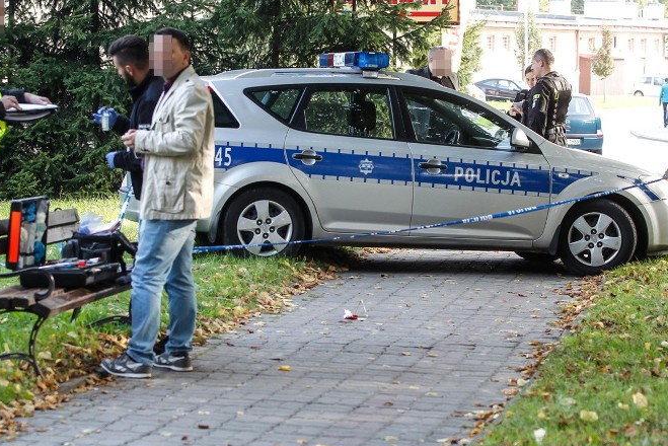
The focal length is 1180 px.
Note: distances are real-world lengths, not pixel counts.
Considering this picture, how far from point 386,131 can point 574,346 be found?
392 centimetres

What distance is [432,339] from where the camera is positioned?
26.6ft

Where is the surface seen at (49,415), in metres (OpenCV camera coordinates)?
(-1.45, 0.98, 6.01)

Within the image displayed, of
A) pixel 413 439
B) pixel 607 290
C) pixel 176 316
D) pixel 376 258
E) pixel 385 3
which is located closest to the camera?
pixel 413 439

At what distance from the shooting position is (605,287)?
1000 centimetres

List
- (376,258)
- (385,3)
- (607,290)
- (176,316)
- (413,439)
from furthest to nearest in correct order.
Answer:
(385,3) > (376,258) > (607,290) > (176,316) > (413,439)

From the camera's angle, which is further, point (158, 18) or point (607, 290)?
point (158, 18)

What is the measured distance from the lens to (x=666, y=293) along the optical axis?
9342mm

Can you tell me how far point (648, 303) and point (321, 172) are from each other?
321 centimetres

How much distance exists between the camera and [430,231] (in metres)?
10.8

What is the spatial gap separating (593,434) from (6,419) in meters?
2.83

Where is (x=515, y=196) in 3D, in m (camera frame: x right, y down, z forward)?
(1.67, -0.25, 10.88)

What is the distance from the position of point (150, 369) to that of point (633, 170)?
5.89 m

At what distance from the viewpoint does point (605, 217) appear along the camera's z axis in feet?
36.0

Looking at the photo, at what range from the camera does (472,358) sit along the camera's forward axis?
24.6 ft

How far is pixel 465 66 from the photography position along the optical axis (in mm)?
21677

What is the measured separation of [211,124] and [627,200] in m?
5.39

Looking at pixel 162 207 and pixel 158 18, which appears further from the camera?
pixel 158 18

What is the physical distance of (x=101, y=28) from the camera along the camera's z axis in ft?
57.5

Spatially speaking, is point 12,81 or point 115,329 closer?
point 115,329

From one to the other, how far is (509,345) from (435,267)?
3.78m

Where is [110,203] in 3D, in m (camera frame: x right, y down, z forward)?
(-3.00, -0.27, 15.85)

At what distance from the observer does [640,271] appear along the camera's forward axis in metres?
10.6
